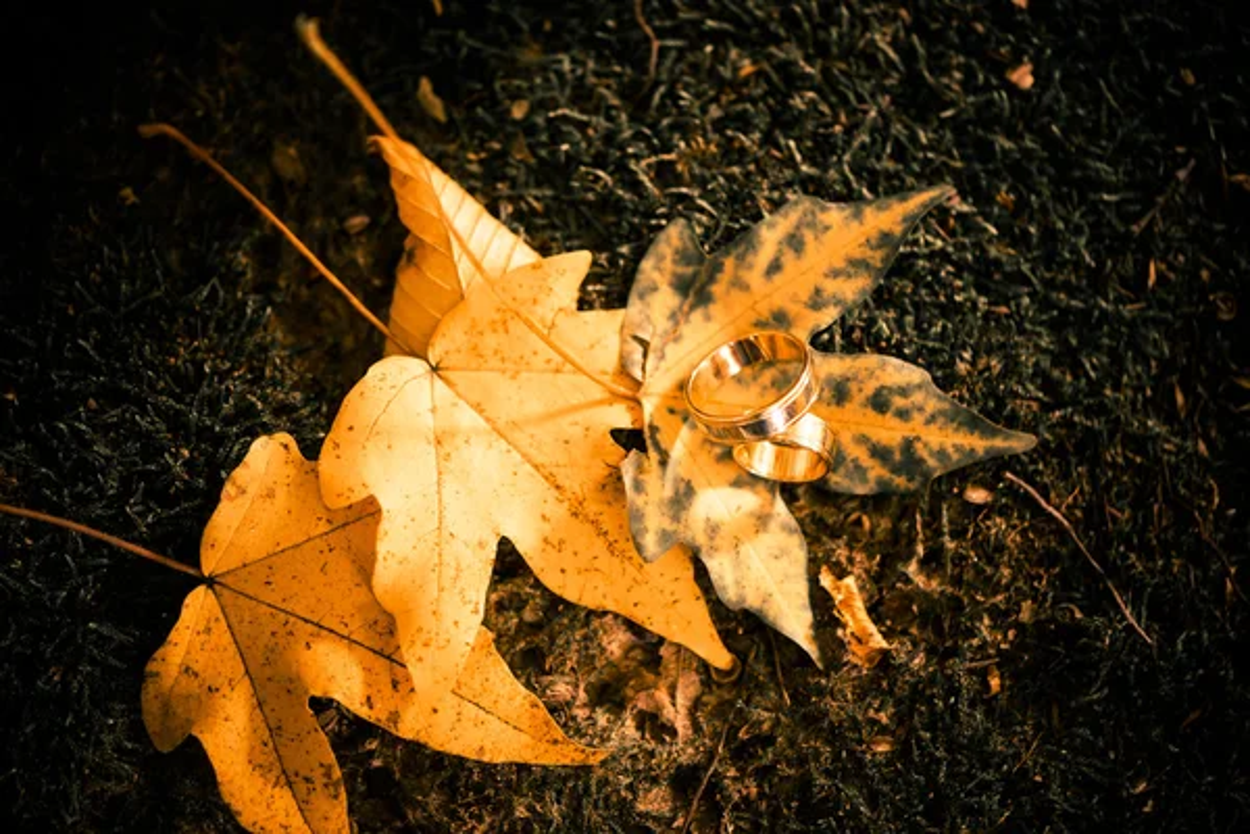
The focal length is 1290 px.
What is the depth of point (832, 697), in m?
0.25
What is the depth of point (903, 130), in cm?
28.0
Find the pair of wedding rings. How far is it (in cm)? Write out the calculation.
Location: (769, 420)
Edge pixels: (719, 347), (819, 478)
Size in the image = √((819 - 719)² + (478 - 347)²) = 165 px
Real size ≈ 3.0 cm
Depth = focal length × real size / size in the image = 1290 × 3.0 / 165 = 23.5 cm
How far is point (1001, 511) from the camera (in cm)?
26.4
